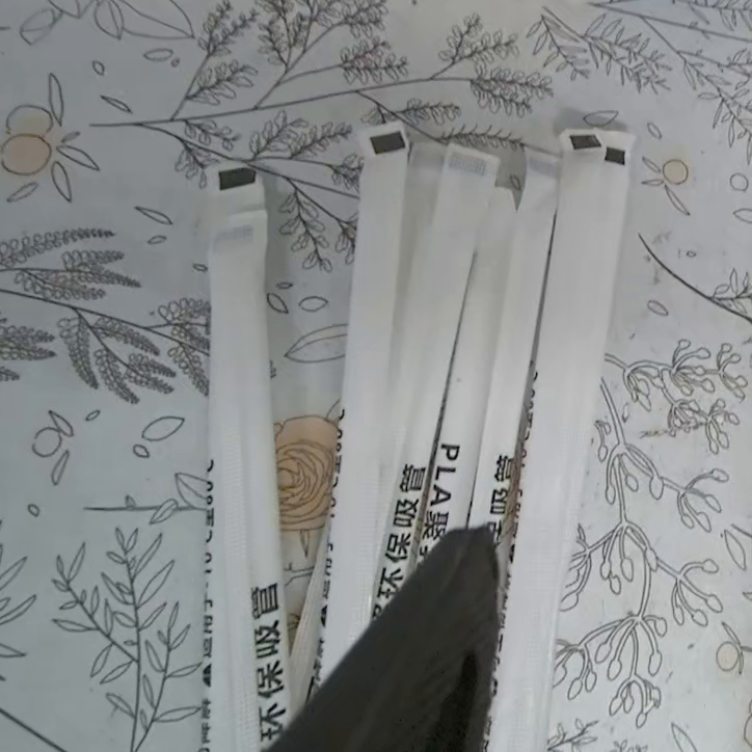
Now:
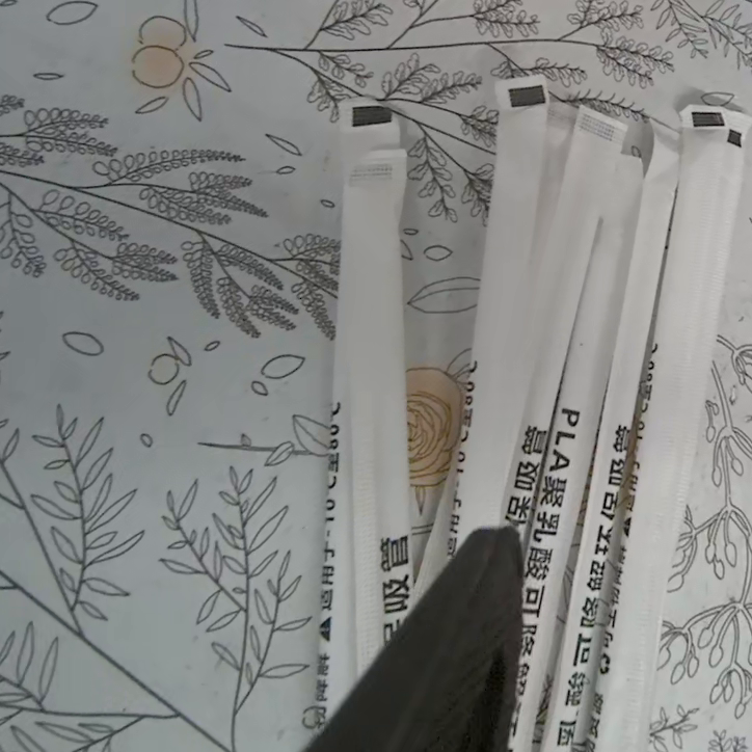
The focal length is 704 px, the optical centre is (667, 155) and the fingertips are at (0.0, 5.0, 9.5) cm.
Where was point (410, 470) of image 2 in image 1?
[286, 518]
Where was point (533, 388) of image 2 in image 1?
[409, 429]
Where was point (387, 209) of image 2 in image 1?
[250, 270]
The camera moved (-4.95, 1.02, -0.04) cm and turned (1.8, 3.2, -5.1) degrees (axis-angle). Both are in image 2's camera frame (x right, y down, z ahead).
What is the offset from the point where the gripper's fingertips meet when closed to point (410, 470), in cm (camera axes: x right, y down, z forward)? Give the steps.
Match in image 1: (286, 518)
Lens distortion: small
Without the rotation = (286, 518) rotated by (-1.8, -3.2, 5.1) degrees = (193, 520)
Shift in x = 193 − 410 = -217 px
Pixels from centre = 193 − 667 = -474 px
Depth = (focal length × move right − pixels from centre × move ahead) / shift = (704 × (-4.95) − (-474) × (-0.04)) / (-217) = (-3484.8 − 18.96) / (-217) = -3503.76 / (-217) = 16.1 cm
Right of the camera ≈ -5.9 cm
Down from the camera ≈ 6.7 cm
From the fingertips = (right, down, depth) − fingertips = (-5.9, 6.7, 16.1) − (0.0, 5.0, 9.5) = (-5.9, 1.7, 6.6) cm
Between the fingers? no
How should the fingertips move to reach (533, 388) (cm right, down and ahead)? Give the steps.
Match in image 1: (409, 429)
Lens distortion: small
Without the rotation = (409, 429) rotated by (-1.8, -3.2, 5.1) degrees = (334, 435)
Shift in x = 334 − 533 = -199 px
Pixels from centre = 334 − 667 = -333 px
Depth = (focal length × move right − pixels from centre × move ahead) / shift = (704 × (-4.95) − (-333) × (-0.04)) / (-199) = (-3484.8 − 13.32) / (-199) = -3498.12 / (-199) = 17.6 cm
Right of the camera ≈ -3.3 cm
Down from the camera ≈ 5.4 cm
From the fingertips = (right, down, depth) − fingertips = (-3.3, 5.4, 17.6) − (0.0, 5.0, 9.5) = (-3.3, 0.4, 8.1) cm
Between the fingers? no
